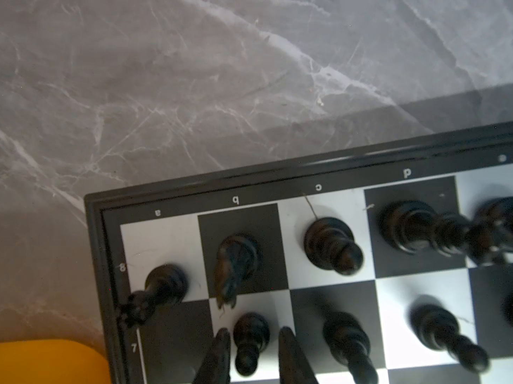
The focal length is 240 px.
Input: If the black pawn is struck on the side facing toward the rook, which way does it get knocked from the camera's view, left or right? Return JSON.
Output: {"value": "right"}
Input: Measured horizontally, which is nearer the left border of the photo: the rook or the black pawn? Return JSON.
Output: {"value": "the rook"}
